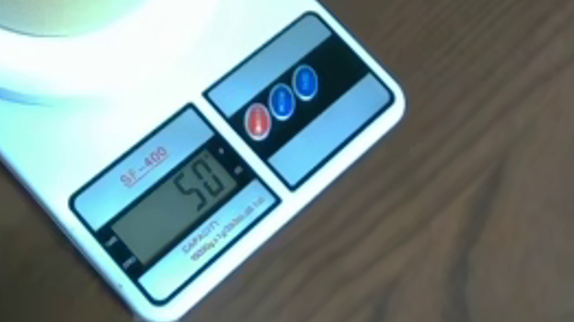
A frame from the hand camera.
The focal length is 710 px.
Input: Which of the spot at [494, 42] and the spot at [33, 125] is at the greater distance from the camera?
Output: spot at [494, 42]
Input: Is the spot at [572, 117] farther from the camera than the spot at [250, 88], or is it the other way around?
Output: spot at [572, 117]
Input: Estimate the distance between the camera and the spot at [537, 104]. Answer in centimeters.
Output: 35.6
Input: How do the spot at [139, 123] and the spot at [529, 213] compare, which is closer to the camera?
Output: spot at [139, 123]
